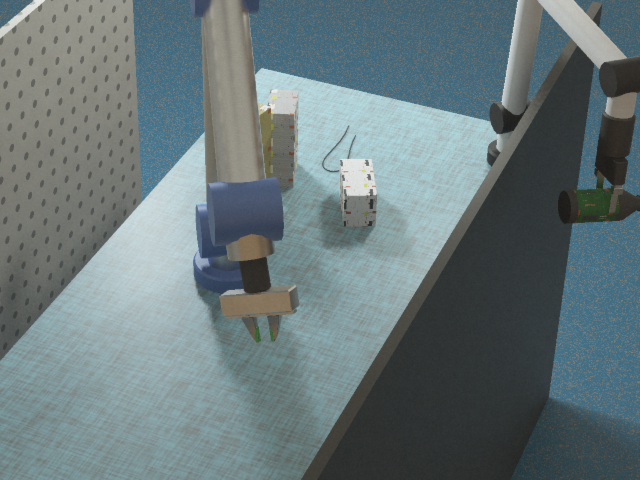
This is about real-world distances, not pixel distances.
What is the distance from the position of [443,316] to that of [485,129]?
3.094 feet

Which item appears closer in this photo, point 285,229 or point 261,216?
point 261,216

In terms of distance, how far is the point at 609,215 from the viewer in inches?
121.82

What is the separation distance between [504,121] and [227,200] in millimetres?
951

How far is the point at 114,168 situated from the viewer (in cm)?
395.9

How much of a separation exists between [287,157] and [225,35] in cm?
63.3

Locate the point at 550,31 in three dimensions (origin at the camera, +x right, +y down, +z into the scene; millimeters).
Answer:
(739, -669, 5426)

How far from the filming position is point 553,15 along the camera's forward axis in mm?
3132

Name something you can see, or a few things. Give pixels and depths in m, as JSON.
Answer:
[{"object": "box", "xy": [284, 135], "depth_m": 3.324}]

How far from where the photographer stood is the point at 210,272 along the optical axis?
310.4cm

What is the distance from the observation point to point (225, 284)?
3.093 m

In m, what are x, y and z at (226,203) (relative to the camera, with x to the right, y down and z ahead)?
(-0.144, -0.056, 2.602)

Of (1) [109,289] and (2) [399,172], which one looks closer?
(1) [109,289]

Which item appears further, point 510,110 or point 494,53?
point 494,53

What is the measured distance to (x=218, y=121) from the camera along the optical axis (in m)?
2.697

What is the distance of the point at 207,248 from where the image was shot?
3056 mm

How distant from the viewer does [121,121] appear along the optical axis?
3.931 metres

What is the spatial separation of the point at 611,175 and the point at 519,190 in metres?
0.167
